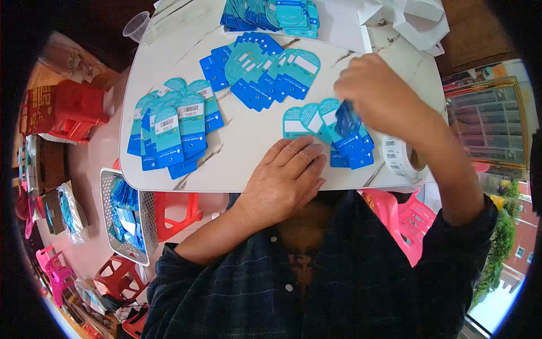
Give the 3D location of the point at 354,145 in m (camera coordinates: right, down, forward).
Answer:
(0.123, -0.044, 0.262)

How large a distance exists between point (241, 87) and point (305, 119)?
0.361 ft

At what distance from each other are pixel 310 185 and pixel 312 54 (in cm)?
22.5

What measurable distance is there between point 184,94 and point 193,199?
654 mm

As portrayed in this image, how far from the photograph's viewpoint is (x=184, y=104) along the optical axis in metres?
0.227

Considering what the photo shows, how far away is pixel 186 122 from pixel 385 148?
1.120 feet

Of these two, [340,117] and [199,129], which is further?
[199,129]

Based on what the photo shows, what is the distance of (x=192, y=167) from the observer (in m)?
0.241

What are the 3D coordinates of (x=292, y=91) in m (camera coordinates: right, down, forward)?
(0.021, -0.127, 0.251)

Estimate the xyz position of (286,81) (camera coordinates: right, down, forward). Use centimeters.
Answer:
(1.1, -14.3, 24.6)

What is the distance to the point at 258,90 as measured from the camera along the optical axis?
9.54 inches

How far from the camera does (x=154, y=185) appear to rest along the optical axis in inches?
9.48

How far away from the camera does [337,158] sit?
26.6cm

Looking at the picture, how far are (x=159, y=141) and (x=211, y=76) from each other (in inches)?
5.08

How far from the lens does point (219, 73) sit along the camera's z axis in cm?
23.0

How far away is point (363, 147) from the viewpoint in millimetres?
263

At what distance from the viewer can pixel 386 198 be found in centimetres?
53.4

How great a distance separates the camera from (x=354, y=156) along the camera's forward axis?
265 millimetres

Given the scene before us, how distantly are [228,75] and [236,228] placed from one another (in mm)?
228
